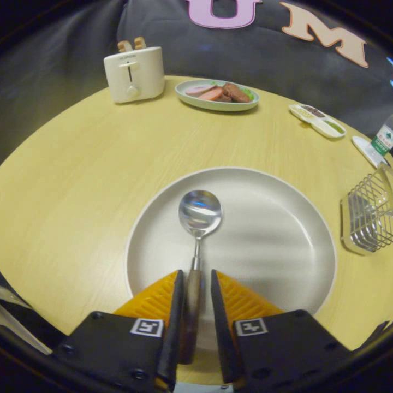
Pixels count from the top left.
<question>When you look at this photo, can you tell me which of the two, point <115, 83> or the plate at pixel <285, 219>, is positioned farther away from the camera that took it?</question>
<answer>Point <115, 83></answer>
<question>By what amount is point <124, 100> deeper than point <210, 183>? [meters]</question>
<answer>Roughly 0.156 m</answer>
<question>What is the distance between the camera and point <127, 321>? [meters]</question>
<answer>Roughly 0.059 m</answer>
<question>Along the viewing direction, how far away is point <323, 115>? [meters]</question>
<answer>Roughly 0.381 m</answer>
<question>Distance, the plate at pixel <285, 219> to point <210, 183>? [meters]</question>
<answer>Roughly 0.101 m</answer>
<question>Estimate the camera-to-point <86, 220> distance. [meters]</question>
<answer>Roughly 0.193 m</answer>
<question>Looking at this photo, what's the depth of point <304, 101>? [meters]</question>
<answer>Roughly 0.470 m</answer>
